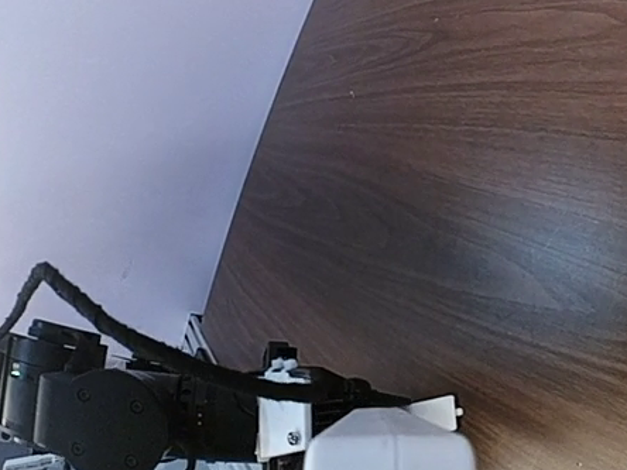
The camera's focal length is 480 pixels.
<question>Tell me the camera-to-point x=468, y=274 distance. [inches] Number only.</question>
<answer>12.4</answer>
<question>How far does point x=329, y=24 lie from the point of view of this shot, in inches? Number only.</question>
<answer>26.4</answer>
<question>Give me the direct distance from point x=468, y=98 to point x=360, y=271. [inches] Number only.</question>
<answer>7.0</answer>
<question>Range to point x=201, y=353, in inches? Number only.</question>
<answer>29.3</answer>
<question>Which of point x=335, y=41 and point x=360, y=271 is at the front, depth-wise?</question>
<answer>point x=360, y=271</answer>
